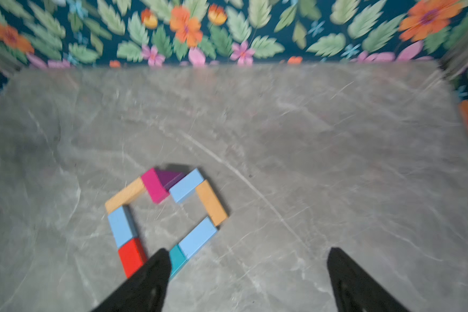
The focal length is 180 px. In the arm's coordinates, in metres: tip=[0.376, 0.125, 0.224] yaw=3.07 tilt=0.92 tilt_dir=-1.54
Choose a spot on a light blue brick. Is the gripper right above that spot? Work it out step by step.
Light blue brick: pixel (119, 218)
Spot straight below the gripper: (257, 254)
Offset right in the picture ~ -0.242 m
Offset up in the picture ~ 0.050 m
Picture right, in the arm's axes = (cos(yaw), sin(yaw)) = (cos(3.07), sin(3.07)) = (-0.997, 0.072)
Picture up, in the arm's axes = (-sin(yaw), cos(yaw)) = (-0.072, -0.997)
Move = offset right * picture right + offset up * picture up = -0.242 * (-0.997, 0.072) + 0.050 * (-0.072, -0.997) = (0.238, -0.067) m
Target = tip + move = (0.376, 0.125) + (0.238, -0.067) = (0.614, 0.058) m
Distance to move = sqrt(0.238**2 + (-0.067)**2) = 0.247 m
Lined up (within 0.02 m)? 0.247 >= 0.02, so no
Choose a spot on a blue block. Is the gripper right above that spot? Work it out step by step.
Blue block: pixel (205, 230)
Spot straight below the gripper: (257, 254)
Offset right in the picture ~ -0.084 m
Offset up in the picture ~ 0.031 m
Picture right, in the arm's axes = (cos(yaw), sin(yaw)) = (cos(3.07), sin(3.07)) = (-0.997, 0.072)
Picture up, in the arm's axes = (-sin(yaw), cos(yaw)) = (-0.072, -0.997)
Move = offset right * picture right + offset up * picture up = -0.084 * (-0.997, 0.072) + 0.031 * (-0.072, -0.997) = (0.082, -0.037) m
Target = tip + move = (0.376, 0.125) + (0.082, -0.037) = (0.458, 0.088) m
Distance to move = sqrt(0.082**2 + (-0.037)**2) = 0.090 m
Lined up (within 0.02 m)? 0.090 >= 0.02, so no
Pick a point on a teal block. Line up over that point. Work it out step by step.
Teal block: pixel (178, 258)
Spot straight below the gripper: (257, 254)
Offset right in the picture ~ -0.125 m
Offset up in the picture ~ -0.008 m
Picture right, in the arm's axes = (cos(yaw), sin(yaw)) = (cos(3.07), sin(3.07)) = (-0.997, 0.072)
Picture up, in the arm's axes = (-sin(yaw), cos(yaw)) = (-0.072, -0.997)
Move = offset right * picture right + offset up * picture up = -0.125 * (-0.997, 0.072) + (-0.008) * (-0.072, -0.997) = (0.125, -0.001) m
Target = tip + move = (0.376, 0.125) + (0.125, -0.001) = (0.501, 0.124) m
Distance to move = sqrt(0.125**2 + (-0.001)**2) = 0.125 m
Already lined up (within 0.02 m)? 0.125 >= 0.02, so no
